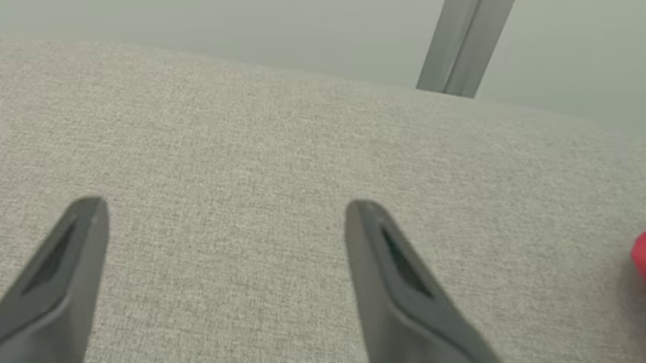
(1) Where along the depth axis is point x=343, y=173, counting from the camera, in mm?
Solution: Approx. 338 millimetres.
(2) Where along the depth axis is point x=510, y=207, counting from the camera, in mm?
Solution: Approx. 344 millimetres.
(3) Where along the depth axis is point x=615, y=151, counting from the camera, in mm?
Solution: Approx. 446 millimetres.
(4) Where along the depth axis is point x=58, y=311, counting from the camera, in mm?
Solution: Approx. 76 millimetres.
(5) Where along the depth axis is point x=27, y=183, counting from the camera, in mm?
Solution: Approx. 274 millimetres.
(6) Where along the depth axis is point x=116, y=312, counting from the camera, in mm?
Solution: Approx. 225 millimetres.
